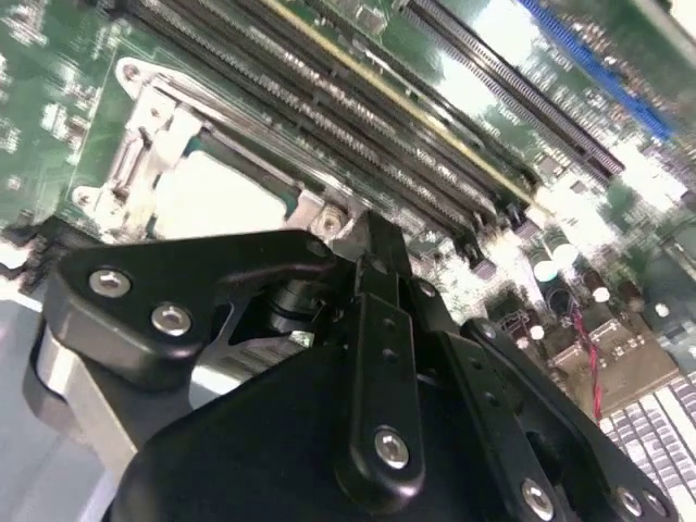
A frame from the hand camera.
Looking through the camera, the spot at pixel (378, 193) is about 15.9 cm away.
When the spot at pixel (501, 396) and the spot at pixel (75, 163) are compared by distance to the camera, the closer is the spot at pixel (501, 396).
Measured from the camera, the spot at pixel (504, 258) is 15.1 cm away.
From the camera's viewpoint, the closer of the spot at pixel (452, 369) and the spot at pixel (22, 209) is the spot at pixel (452, 369).
